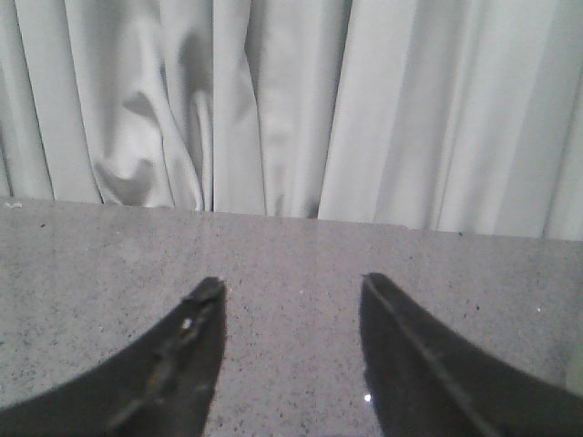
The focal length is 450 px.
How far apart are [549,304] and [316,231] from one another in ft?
0.937

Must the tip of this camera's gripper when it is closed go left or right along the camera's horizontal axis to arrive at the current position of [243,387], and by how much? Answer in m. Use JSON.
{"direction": "left", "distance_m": 0.036}

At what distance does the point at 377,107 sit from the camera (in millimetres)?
596

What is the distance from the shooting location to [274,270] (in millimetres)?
511

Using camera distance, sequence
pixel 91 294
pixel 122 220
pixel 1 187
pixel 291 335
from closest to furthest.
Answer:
pixel 291 335 → pixel 91 294 → pixel 122 220 → pixel 1 187

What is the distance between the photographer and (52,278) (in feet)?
1.528

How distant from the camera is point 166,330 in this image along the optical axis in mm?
83

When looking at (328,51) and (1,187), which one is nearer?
(328,51)

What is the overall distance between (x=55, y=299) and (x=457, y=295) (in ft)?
1.344

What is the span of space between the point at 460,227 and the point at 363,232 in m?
0.150

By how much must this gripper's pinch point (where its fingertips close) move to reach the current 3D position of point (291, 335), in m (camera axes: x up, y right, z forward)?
(-0.088, -0.001, 0.286)

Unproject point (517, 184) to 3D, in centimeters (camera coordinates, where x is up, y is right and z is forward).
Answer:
(2.2, 31.4, 62.9)

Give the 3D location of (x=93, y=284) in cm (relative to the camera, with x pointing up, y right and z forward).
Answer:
(-8.5, -20.1, 45.8)

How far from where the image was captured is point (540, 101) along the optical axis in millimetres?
584

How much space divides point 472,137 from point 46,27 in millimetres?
568

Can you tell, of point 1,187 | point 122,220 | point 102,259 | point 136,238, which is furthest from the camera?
point 1,187

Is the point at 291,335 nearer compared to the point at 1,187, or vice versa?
the point at 291,335

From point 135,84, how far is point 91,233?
214mm

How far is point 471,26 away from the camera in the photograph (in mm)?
592

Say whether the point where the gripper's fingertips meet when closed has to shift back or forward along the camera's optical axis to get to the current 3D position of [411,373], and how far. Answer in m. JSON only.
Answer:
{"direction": "back", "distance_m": 0.039}

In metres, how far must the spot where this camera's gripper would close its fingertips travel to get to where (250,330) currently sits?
0.303

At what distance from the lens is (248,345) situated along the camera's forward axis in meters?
0.386

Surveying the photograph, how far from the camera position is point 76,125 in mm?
606

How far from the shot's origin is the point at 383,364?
94mm

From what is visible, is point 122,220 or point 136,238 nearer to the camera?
point 136,238

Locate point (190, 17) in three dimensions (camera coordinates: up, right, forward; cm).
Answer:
(23.0, -12.8, 57.1)

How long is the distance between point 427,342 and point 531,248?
0.627m
